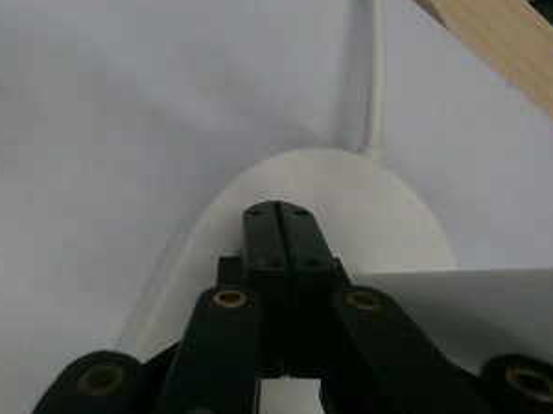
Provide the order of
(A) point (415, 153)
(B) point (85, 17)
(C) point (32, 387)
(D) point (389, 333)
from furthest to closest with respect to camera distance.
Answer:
(A) point (415, 153), (B) point (85, 17), (C) point (32, 387), (D) point (389, 333)

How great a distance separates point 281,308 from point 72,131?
0.302ft

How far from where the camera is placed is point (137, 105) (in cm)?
13.2

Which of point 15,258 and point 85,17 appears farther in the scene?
point 85,17

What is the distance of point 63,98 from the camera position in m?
0.122

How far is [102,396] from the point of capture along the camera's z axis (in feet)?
0.165

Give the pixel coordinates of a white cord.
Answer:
(375, 65)

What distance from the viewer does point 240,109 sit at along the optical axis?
149 mm

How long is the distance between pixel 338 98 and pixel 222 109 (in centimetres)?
5.2

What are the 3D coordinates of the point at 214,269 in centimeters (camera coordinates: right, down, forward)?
(-1.7, 1.7, 10.7)

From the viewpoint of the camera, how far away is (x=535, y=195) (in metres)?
0.211

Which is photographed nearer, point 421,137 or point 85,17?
point 85,17

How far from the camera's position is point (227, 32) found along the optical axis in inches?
6.01

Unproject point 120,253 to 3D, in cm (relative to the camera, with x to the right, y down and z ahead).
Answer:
(-4.9, 1.5, 12.2)

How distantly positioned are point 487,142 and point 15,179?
0.202 meters

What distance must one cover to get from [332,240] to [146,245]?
0.193ft

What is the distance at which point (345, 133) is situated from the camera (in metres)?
0.169

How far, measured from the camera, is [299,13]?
169 mm
